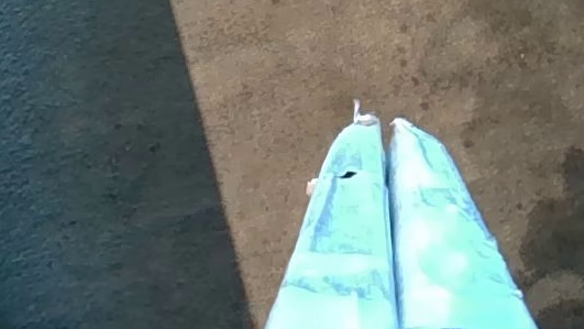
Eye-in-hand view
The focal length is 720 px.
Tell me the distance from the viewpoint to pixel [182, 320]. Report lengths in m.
0.596 metres
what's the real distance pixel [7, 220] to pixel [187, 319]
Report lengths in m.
0.170 metres
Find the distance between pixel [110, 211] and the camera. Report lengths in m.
0.589 metres
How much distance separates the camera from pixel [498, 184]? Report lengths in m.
0.564 metres
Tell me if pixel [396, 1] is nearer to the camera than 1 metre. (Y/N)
Y
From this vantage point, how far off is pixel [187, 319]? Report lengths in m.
0.595 metres
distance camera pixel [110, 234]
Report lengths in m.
0.591 metres
